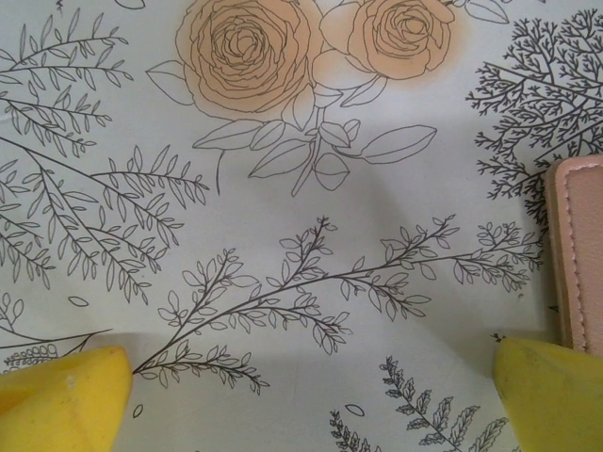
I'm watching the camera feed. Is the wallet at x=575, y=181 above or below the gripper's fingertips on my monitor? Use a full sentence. The wallet at x=575, y=181 appears above the gripper's fingertips in the frame.
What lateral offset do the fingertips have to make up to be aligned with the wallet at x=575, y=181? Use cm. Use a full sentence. Laterally, the wallet at x=575, y=181 lies away from the gripper tips by 6.3 centimetres to the right.
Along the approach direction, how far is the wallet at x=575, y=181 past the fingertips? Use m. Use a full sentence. In the gripper's forward direction, the gap from the tips to the wallet at x=575, y=181 measures 0.014 metres.
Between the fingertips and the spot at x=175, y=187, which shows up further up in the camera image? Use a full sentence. In the camera image, the spot at x=175, y=187 appears further up.
